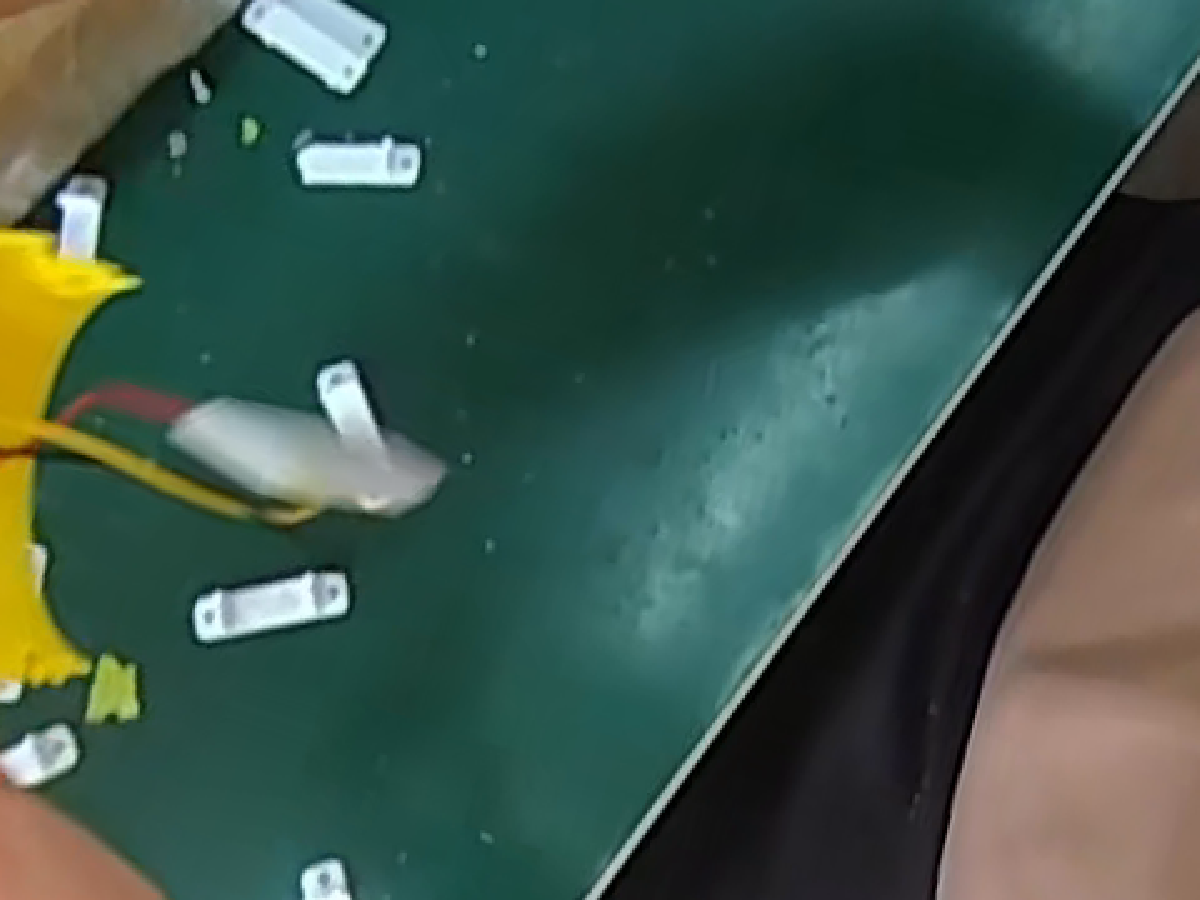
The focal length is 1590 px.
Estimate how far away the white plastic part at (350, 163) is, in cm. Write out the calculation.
Edges: (295, 163), (423, 163)
Physical span ≈ 3.3 cm
Span in the image = 423 − 295 = 128 px
Distance from the camera = focal length × physical span ÷ span in the image = 1590 × 3.3 ÷ 128 = 41.0 cm
